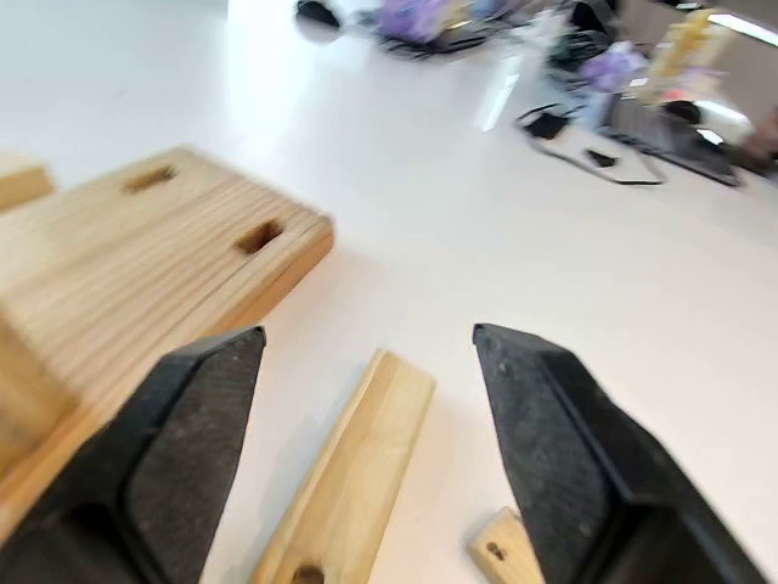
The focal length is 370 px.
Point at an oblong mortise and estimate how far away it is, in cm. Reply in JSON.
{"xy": [260, 236], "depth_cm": 20.6}
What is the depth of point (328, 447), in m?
0.143
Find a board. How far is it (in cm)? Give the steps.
Position in the image: (328, 535)
Edges: (314, 463), (392, 506)
Size in pixels = sqrt((392 - 314)^2 + (506 - 463)^2) = 89 px
Physical size ≈ 3.2 cm
Depth = focal length * physical size / size in pixels = 370 * 3.2 / 89 = 13.3 cm
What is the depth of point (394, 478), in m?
0.139
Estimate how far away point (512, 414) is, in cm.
8.0
